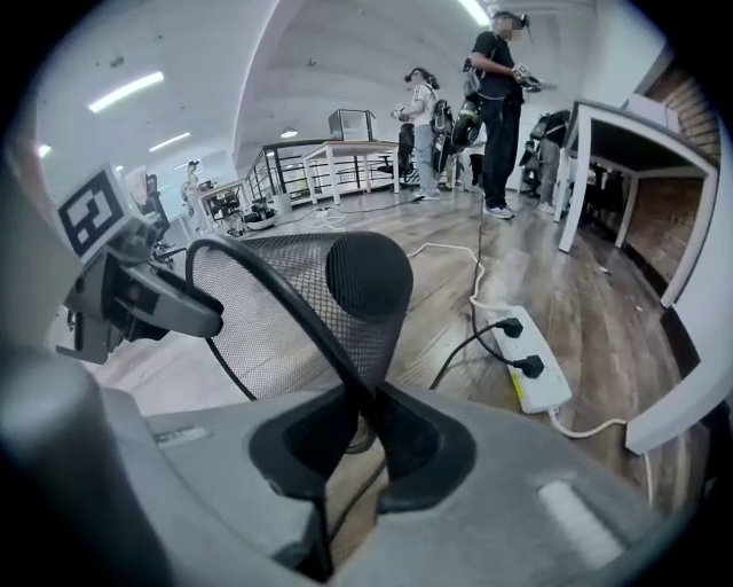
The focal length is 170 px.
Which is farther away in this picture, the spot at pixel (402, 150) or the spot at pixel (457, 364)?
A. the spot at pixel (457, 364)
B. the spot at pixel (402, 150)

B. the spot at pixel (402, 150)

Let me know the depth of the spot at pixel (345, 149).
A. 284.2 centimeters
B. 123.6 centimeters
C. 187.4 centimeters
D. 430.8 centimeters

C. 187.4 centimeters

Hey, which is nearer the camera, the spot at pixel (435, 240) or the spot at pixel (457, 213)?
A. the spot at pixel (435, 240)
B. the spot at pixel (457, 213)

A. the spot at pixel (435, 240)

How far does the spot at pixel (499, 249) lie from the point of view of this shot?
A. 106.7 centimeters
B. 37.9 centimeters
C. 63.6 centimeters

C. 63.6 centimeters

